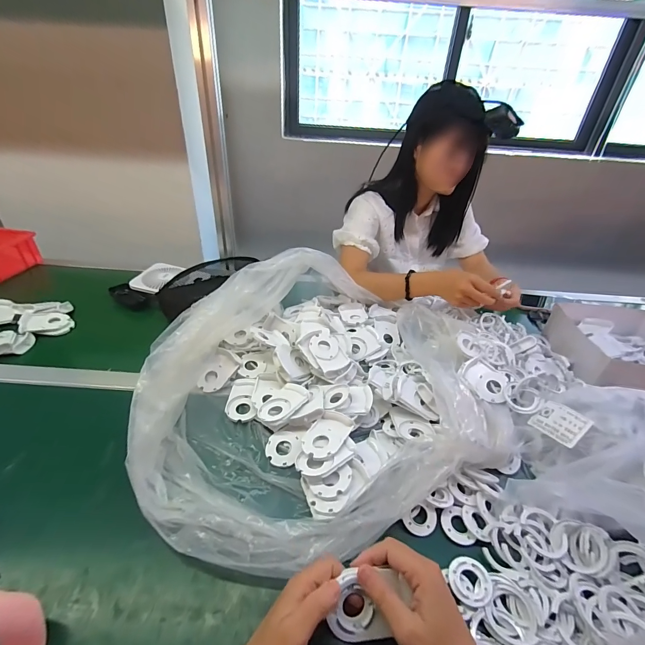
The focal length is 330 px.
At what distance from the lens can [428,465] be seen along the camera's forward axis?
417mm

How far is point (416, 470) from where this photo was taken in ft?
1.360

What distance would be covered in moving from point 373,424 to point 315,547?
203mm

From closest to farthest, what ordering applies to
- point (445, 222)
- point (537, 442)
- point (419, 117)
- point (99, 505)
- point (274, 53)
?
point (99, 505) → point (537, 442) → point (419, 117) → point (445, 222) → point (274, 53)

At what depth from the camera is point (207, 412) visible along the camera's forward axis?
21.54 inches

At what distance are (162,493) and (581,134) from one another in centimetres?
204.4

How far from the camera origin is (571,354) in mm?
670

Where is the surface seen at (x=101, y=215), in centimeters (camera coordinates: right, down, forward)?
(-118.9, -57.4, 176.8)

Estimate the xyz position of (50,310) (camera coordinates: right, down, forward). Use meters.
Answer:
(-0.596, -0.025, 0.722)

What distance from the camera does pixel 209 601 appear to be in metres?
0.341

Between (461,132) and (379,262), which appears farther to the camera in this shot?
(379,262)

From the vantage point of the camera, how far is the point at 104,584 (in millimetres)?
346

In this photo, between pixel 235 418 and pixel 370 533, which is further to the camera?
pixel 235 418

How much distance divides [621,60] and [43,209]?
97.32 inches

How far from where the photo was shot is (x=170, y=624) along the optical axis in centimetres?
32.2

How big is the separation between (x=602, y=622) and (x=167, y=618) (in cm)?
42.2

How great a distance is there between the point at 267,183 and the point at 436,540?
164.4 cm

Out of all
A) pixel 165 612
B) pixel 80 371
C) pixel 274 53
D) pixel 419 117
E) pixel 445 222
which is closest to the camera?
pixel 165 612

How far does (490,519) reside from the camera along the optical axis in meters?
0.412

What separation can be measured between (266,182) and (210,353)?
1.315 m

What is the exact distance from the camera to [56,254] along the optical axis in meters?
1.544

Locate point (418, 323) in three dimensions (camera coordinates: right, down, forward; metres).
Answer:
(0.202, 0.002, 0.697)

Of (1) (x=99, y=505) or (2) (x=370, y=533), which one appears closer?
(2) (x=370, y=533)
